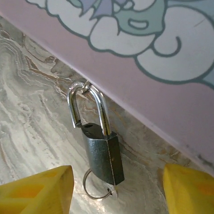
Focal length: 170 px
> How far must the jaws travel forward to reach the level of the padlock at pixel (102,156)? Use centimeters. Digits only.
0.9
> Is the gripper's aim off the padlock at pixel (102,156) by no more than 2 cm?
Yep
